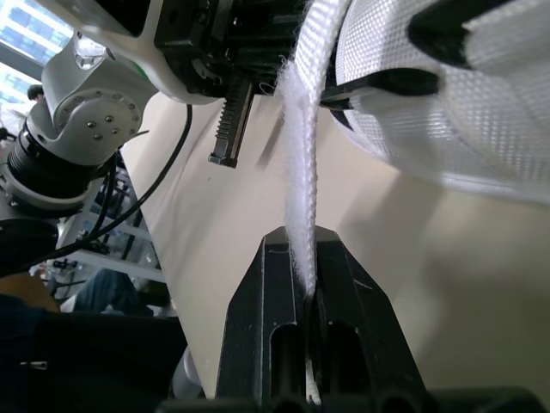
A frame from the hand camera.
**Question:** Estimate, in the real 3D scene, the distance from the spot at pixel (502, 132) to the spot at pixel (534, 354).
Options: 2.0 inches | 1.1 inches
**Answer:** 2.0 inches

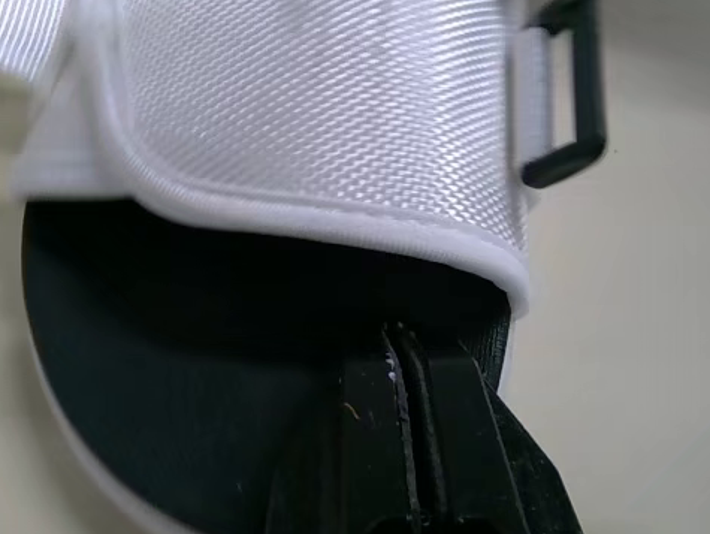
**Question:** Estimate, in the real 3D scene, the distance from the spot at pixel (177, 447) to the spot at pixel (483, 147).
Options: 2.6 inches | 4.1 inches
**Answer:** 2.6 inches

